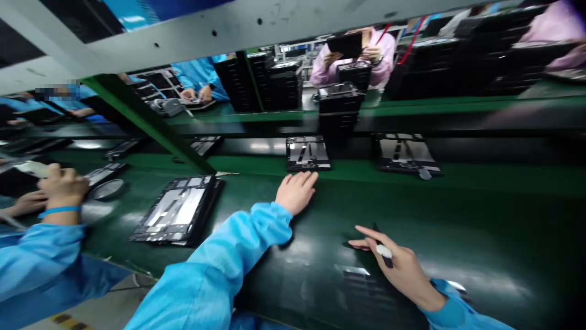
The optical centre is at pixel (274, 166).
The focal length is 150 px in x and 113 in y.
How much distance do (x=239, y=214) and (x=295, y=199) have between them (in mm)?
130

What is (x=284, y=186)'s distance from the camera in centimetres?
37.0

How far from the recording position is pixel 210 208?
0.43 metres

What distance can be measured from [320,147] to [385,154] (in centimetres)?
21.5

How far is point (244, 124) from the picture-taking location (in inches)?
51.36

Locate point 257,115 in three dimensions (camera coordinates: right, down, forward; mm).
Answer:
(-120, -481, 1044)

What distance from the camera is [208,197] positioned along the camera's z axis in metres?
0.44

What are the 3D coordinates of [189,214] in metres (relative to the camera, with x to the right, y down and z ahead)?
(-0.225, 0.169, 0.385)

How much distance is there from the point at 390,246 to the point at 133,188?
850 mm

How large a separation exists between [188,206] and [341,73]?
109.4cm

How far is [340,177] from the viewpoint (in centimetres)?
44.8

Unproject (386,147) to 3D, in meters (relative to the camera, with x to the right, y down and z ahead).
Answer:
(0.396, -0.090, 0.517)

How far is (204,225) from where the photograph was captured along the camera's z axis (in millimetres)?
403

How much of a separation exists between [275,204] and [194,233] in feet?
0.76

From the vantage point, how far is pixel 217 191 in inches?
19.05

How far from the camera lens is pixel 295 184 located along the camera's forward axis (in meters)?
0.36

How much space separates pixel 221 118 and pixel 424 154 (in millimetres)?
1326

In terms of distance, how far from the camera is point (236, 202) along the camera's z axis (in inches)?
18.20
